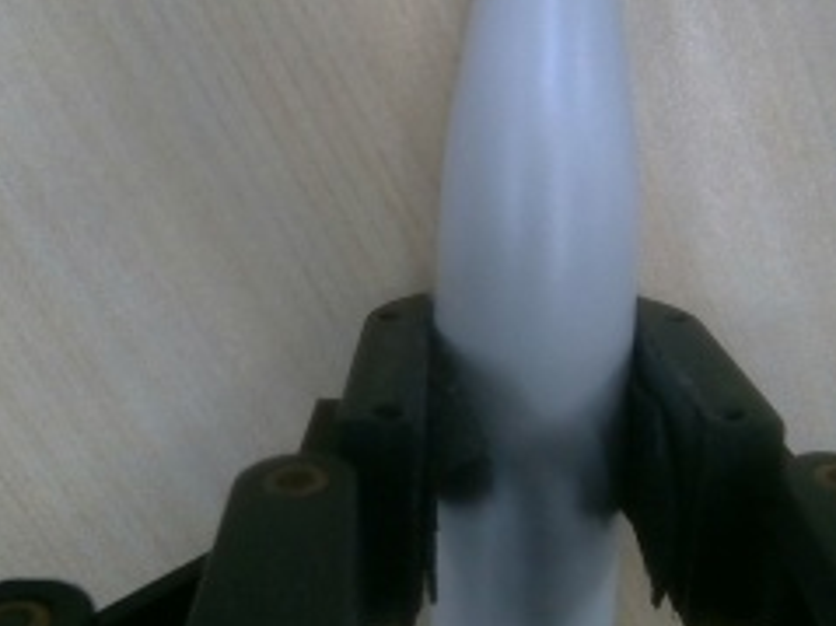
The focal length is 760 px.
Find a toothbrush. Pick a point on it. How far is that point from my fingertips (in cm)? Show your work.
Where the fingertips would meet: at (513, 348), depth ≈ 11.2 cm
Toothbrush: at (536, 236), depth ≈ 7.7 cm
Forward = object depth − fingertip depth = 7.7 − 11.2 = -3.5 cm
Right of the fingertips ≈ 0.0 cm
Down from the fingertips ≈ -1.3 cm
Straight-line distance = √(forward² + right² + down²) = √((-3.5)² + 0.0² + (-1.3)²) = 3.7 cm
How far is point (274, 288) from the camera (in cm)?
11.1
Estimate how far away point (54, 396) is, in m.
0.12
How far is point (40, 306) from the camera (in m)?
0.11
